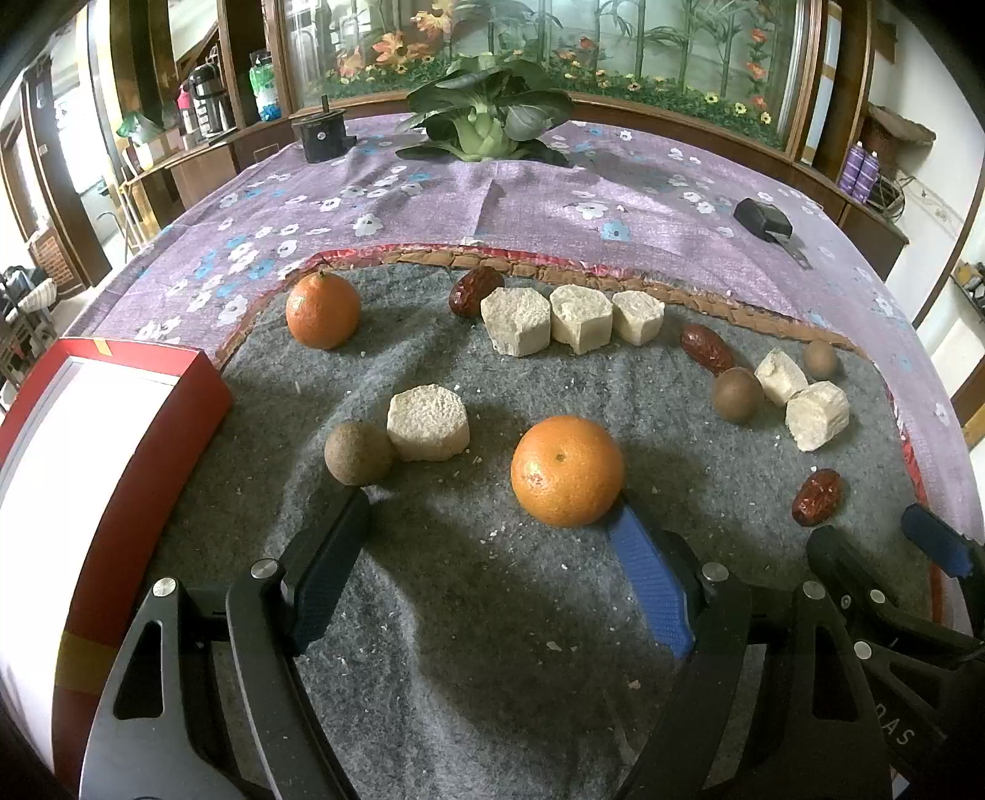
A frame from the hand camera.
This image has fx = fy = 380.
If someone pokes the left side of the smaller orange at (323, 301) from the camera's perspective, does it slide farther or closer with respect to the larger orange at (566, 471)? closer
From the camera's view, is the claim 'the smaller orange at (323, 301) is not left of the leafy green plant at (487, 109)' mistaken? yes
